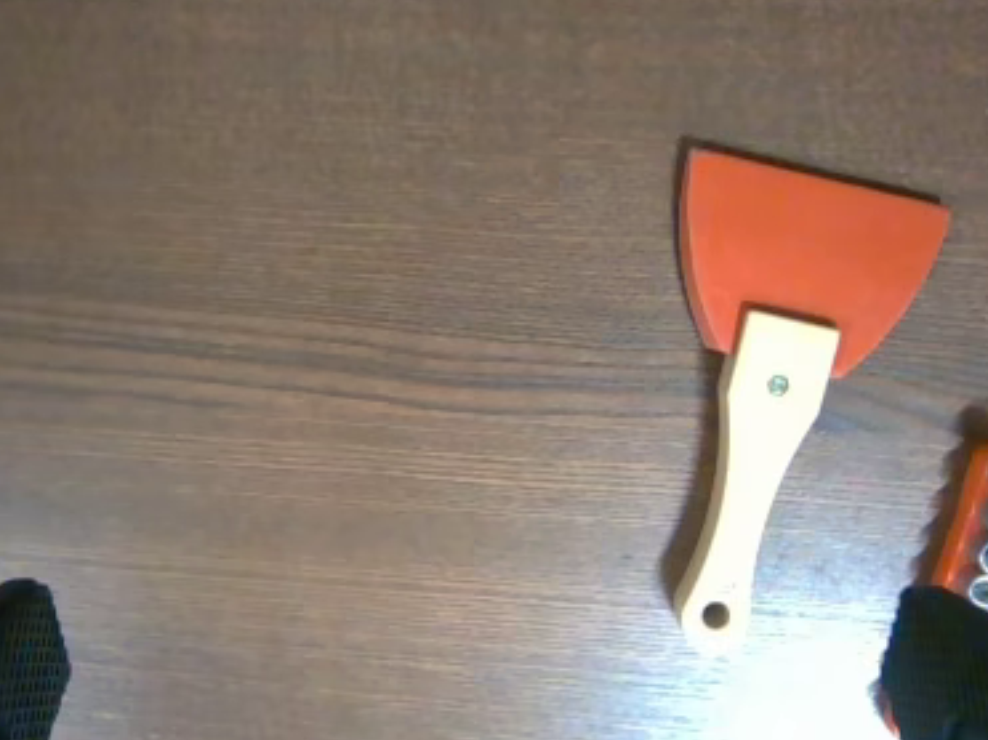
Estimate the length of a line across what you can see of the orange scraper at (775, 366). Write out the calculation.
Actual span ≈ 17.9 cm
Opposite edges: (711, 650), (819, 178)
Span in pixels = √((819 − 711)² + (650 − 178)²) = 484 px
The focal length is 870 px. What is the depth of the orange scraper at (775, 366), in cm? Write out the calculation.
Depth = focal length × actual span / span in pixels = 870 × 17.9 / 484 = 32.2 cm
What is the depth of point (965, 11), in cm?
31.6
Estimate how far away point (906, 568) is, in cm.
33.1
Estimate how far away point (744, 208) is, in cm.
31.6
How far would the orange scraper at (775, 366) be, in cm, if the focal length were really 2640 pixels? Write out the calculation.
Depth = focal length × actual span / span in pixels = 2640 × 17.9 / 484 = 97.6 cm
